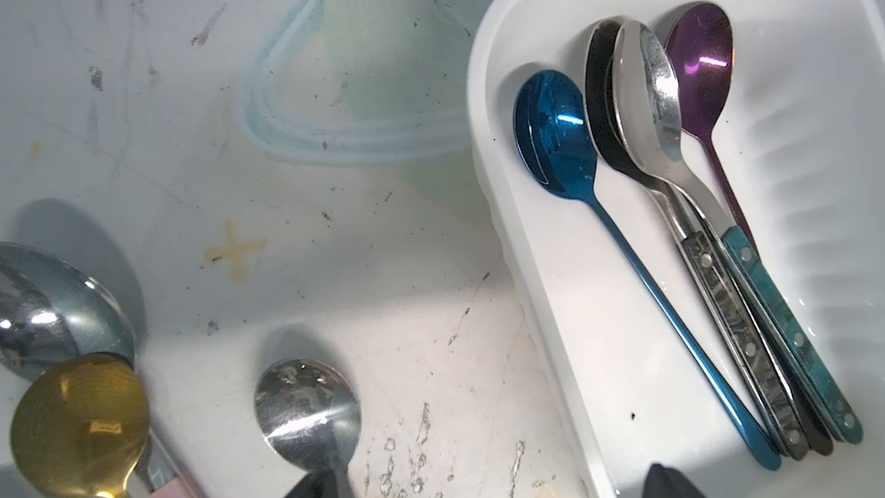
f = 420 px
Would the silver spoon at pixel (305, 403) be left of centre in a horizontally flipped copy of this image?
Answer: no
If I put my fingers on the left side of the purple spoon at pixel (701, 34), from the camera's view, are they between the purple spoon at pixel (701, 34) and the blue spoon at pixel (555, 144)?
Answer: yes
When handing tools across in bottom-to-top image order, which of the blue spoon at pixel (555, 144) or the purple spoon at pixel (701, 34) passes over last?
Answer: the purple spoon
With col = int(2 * x / width), which index would the silver spoon at pixel (305, 403) get, column 0 or column 1?
Answer: column 0
Assuming the lens faces south, is the blue spoon at pixel (555, 144) east or west of the purple spoon at pixel (701, 34)?
Answer: east
